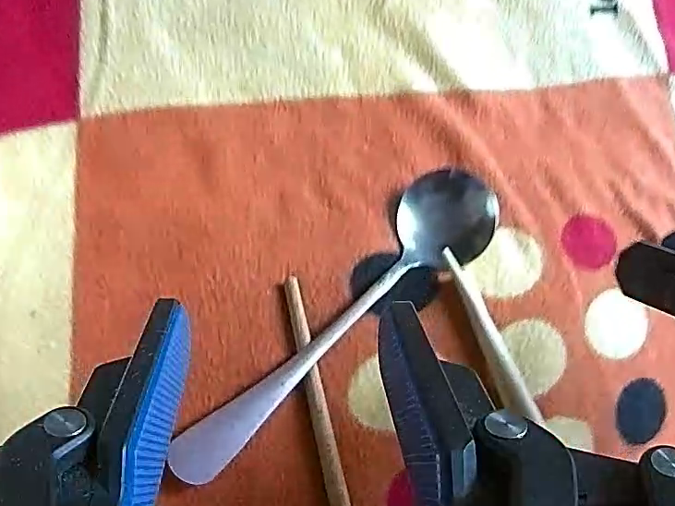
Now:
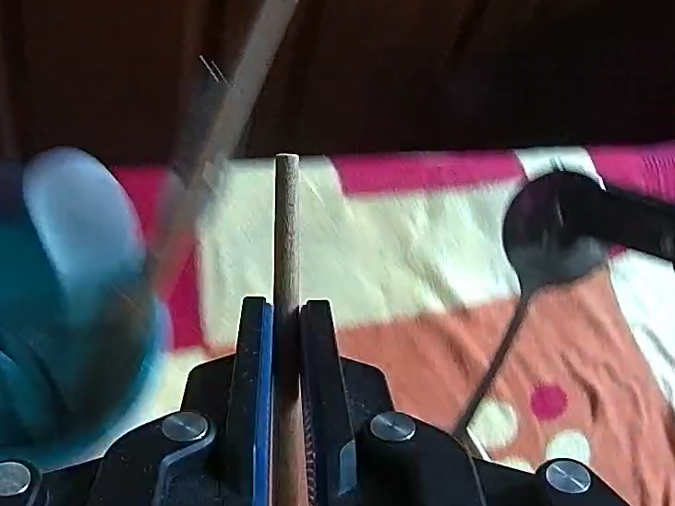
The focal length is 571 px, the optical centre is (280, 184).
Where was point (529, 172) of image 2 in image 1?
out of view
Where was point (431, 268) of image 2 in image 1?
[418, 34]
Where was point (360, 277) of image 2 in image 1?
[311, 34]
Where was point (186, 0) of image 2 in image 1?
out of view
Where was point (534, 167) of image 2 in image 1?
out of view
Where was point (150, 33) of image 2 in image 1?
out of view
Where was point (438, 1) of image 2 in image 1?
out of view
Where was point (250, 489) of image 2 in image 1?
on the gripper
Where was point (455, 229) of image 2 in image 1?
out of view
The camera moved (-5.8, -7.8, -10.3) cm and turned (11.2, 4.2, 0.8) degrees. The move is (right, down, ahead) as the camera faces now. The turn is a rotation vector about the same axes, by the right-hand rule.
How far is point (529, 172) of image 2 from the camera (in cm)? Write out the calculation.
Match in image 1: out of view, so can't triangulate
Estimated depth ≈ 42.1 cm
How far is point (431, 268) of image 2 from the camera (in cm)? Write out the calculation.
Match in image 1: (418, 34)
Lens distortion: too large to triangulate
Estimated depth ≈ 38.2 cm
